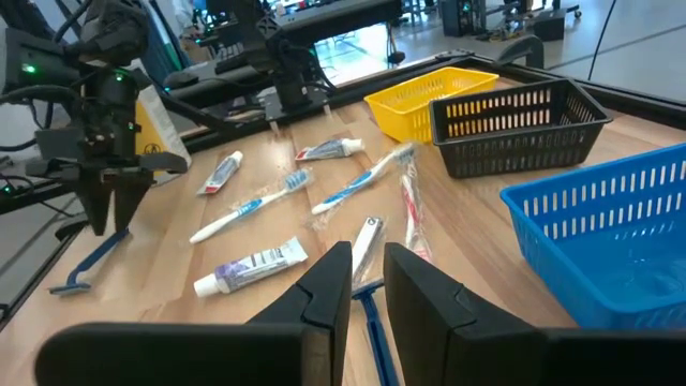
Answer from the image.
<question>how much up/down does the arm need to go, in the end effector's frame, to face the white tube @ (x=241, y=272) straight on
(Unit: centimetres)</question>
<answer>down: 11</answer>
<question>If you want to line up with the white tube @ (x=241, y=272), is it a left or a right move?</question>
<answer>left</answer>
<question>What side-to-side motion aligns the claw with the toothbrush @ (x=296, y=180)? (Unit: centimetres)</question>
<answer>left: 7</answer>
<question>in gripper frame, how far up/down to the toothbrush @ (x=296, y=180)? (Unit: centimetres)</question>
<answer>down: 8</answer>
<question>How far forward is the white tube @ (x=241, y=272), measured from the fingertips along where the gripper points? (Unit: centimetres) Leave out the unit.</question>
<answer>17</answer>
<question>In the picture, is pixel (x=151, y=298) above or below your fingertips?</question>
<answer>Below</answer>
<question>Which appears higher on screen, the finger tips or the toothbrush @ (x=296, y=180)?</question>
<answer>The toothbrush @ (x=296, y=180)</answer>
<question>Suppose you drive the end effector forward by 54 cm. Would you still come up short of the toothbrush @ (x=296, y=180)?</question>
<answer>No</answer>
